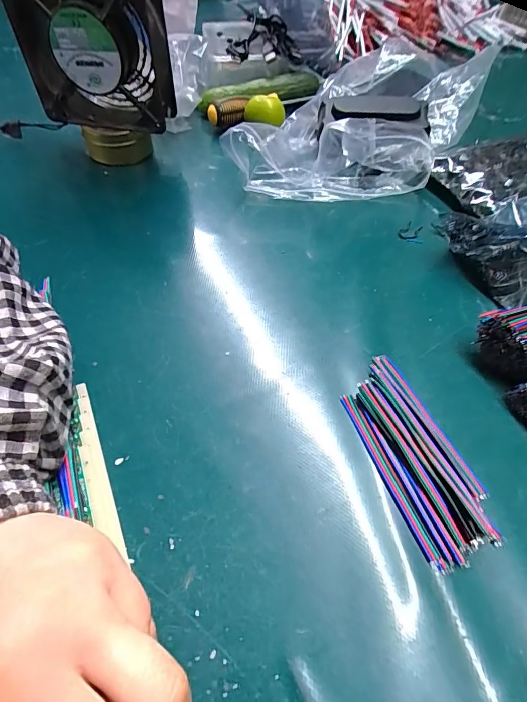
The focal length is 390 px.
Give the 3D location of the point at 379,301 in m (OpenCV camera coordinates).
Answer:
(0.086, -0.037, 0.293)

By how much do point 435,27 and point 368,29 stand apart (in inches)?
3.73

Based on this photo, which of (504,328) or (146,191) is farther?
(146,191)

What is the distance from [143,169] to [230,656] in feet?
1.36

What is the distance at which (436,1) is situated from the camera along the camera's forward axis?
56.5 centimetres

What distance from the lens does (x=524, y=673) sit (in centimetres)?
16.4

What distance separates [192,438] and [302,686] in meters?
0.12

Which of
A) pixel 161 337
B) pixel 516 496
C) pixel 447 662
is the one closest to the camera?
pixel 447 662

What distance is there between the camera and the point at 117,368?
253 mm

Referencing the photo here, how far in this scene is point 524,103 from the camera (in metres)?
0.60

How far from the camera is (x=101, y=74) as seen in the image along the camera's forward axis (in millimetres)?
346

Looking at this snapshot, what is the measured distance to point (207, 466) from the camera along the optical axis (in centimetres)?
21.6

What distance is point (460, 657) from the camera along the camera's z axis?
0.17m

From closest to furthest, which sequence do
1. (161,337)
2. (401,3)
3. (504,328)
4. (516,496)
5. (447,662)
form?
(447,662) → (516,496) → (504,328) → (161,337) → (401,3)

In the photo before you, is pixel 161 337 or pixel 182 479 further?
pixel 161 337

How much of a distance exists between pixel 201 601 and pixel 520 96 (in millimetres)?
783

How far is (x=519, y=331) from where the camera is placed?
0.749 feet

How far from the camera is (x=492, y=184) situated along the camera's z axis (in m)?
0.35

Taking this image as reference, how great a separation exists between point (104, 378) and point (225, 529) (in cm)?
12.0

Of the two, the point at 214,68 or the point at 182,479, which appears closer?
the point at 182,479

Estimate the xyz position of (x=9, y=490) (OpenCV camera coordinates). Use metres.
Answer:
(-0.096, 0.053, 0.148)

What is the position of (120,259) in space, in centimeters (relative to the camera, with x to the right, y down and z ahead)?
(-11.6, -7.4, 31.9)

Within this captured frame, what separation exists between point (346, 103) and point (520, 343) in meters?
0.31
